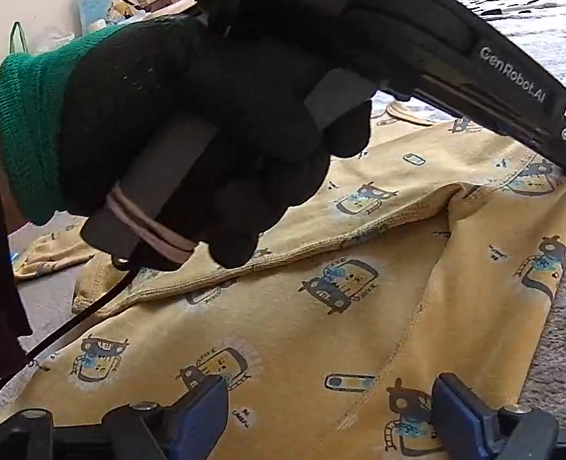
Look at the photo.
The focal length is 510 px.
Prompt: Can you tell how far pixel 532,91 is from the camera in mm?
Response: 138 mm

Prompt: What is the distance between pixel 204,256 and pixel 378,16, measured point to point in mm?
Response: 177 mm

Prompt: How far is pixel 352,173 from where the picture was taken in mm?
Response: 289 mm

